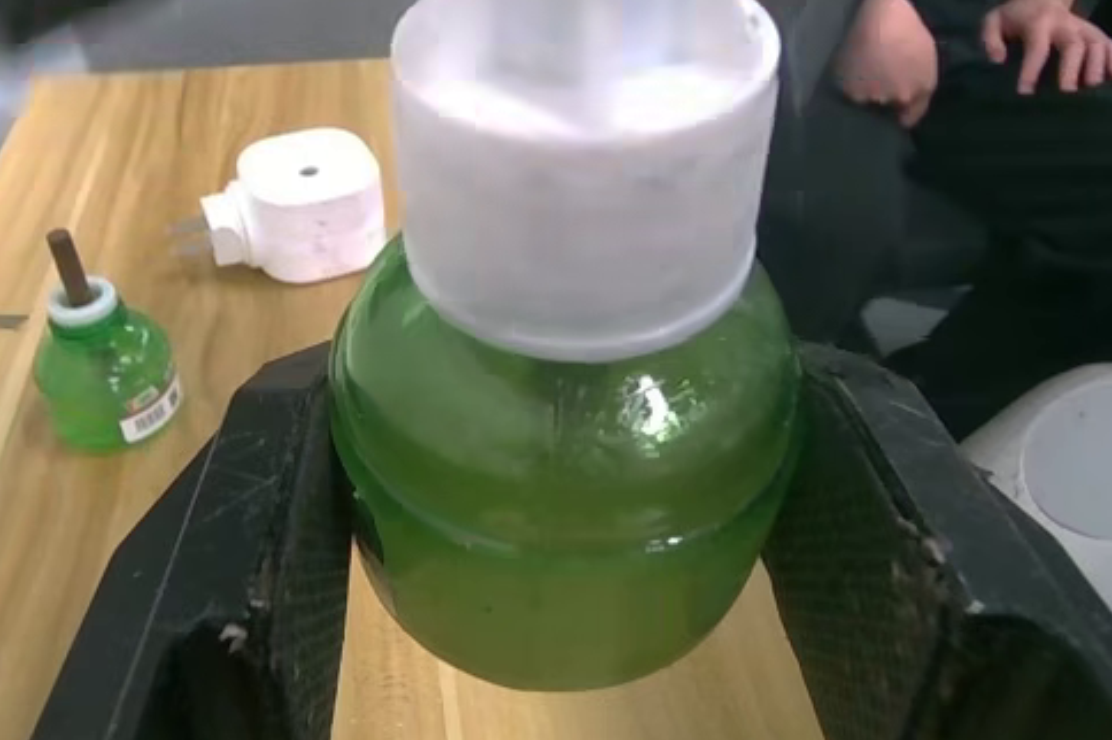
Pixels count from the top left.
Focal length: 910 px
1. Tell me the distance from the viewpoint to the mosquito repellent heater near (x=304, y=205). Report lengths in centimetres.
36.0
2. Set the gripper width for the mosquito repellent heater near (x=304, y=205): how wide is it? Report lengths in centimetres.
7.1
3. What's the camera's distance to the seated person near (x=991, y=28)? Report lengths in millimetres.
928
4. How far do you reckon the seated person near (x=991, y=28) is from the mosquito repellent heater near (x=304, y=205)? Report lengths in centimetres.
85.7
